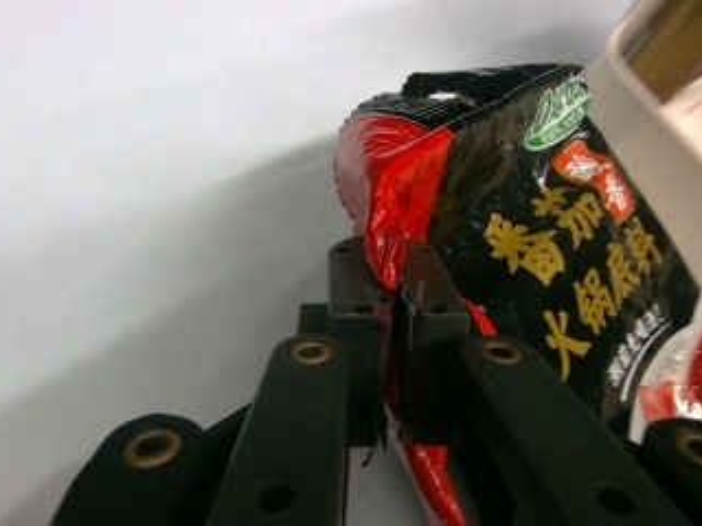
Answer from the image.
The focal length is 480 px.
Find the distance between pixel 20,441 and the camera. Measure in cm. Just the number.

11.6

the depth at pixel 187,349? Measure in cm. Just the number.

13.9

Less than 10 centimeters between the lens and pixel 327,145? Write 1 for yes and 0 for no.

0

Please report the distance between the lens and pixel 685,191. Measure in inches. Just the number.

7.4

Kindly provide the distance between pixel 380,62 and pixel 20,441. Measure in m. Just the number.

0.201

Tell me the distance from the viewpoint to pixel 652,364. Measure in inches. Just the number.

5.2

